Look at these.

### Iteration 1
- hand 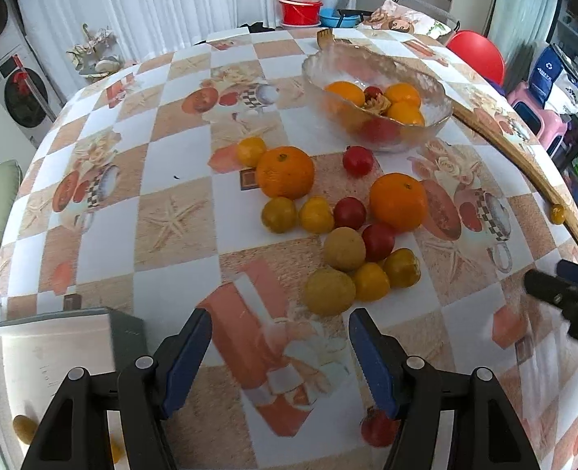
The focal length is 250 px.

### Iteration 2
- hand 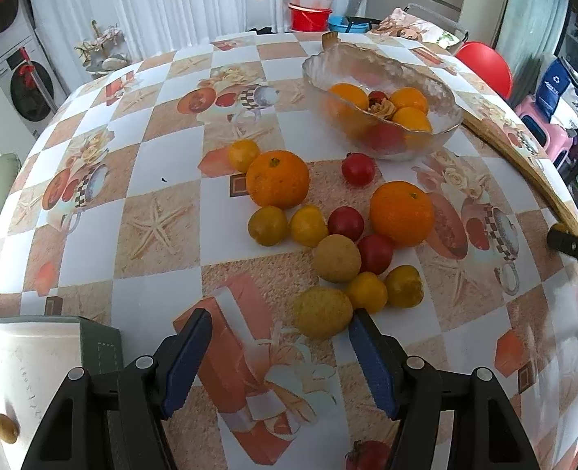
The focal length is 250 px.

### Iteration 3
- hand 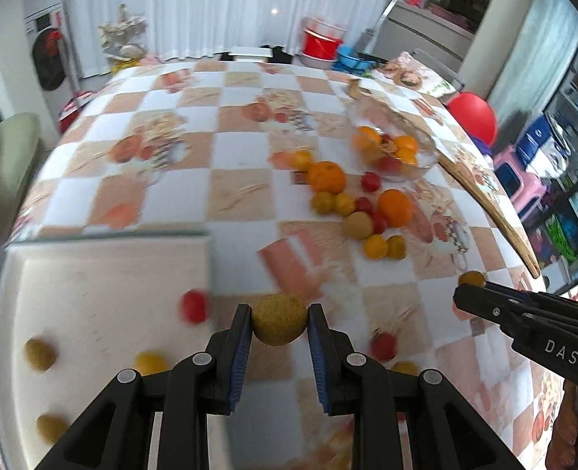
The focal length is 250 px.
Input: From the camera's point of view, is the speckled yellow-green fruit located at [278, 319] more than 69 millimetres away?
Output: Yes.
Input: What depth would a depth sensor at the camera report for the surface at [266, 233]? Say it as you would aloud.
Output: Two hundred thirteen millimetres.
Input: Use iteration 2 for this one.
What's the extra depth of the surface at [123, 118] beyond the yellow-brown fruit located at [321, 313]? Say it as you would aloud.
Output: One hundred eleven millimetres.
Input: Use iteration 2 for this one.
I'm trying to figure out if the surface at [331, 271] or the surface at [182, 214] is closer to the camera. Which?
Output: The surface at [331, 271].
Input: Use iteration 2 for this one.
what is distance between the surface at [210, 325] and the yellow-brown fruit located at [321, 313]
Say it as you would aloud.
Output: Fifty-three millimetres.
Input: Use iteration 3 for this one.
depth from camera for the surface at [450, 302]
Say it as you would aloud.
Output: Two hundred eight millimetres.
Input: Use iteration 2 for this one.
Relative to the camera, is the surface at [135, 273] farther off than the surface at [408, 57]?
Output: No.
